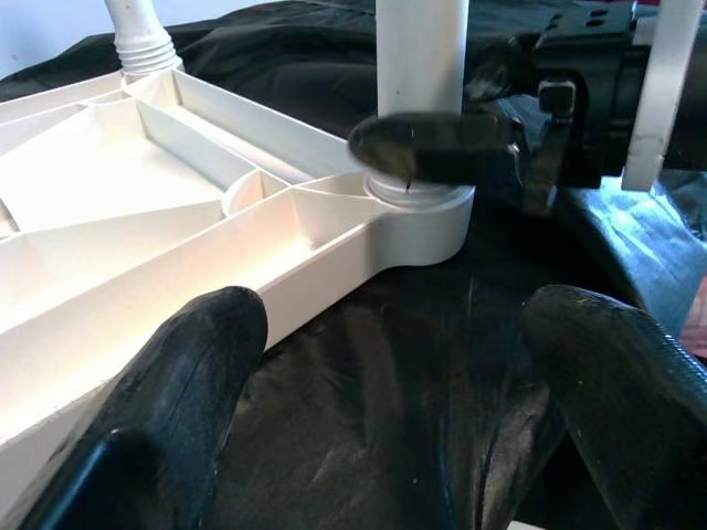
If you measured straight from the point at x=583, y=106 to the corner socket near x=420, y=215 with a ruler, what would you get?
(1) 8 cm (2) 13 cm
Answer: 1
If you measured straight from the point at x=633, y=401 to the point at x=229, y=133 with a ruler, what would you get?
(1) 33 cm (2) 8 cm (3) 16 cm
Answer: 1
If you measured straight from the point at x=291, y=198 to the point at x=233, y=136 with a ruler, what would you get?
(1) 14 cm (2) 20 cm
Answer: 1
If you measured straight from the point at x=531, y=343 to the point at x=393, y=248 with a ruler, what would you get?
(1) 9 cm (2) 13 cm
Answer: 2
Along the viewing direction, how far away is the corner socket near x=420, y=215?
(1) 6 cm (2) 21 cm (3) 12 cm (4) 39 cm
Answer: 2
what depth is the point at x=233, y=136 at
(1) 34 cm (2) 66 cm
Answer: 1
Which is closer to where the photo was taken from, the point at x=291, y=198 or the point at x=229, y=133?
(1) the point at x=229, y=133 (2) the point at x=291, y=198
Answer: 2
